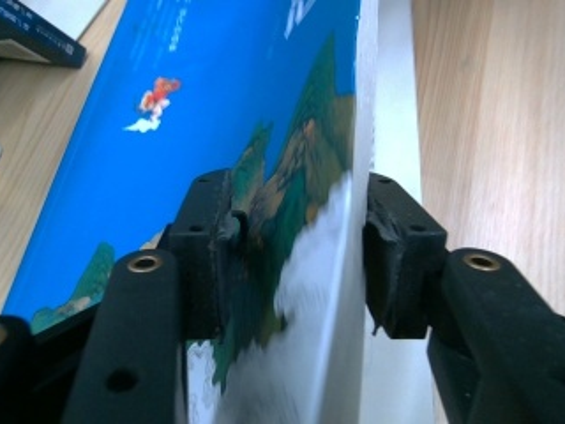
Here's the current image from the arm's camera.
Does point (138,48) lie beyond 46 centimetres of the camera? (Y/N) N
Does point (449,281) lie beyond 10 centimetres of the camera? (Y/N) N
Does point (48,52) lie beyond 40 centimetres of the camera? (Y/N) N
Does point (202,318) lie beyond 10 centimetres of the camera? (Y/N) N
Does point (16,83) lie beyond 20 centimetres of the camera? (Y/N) Y
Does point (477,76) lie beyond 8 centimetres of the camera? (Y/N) Y
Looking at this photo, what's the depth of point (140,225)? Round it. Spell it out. sixteen centimetres
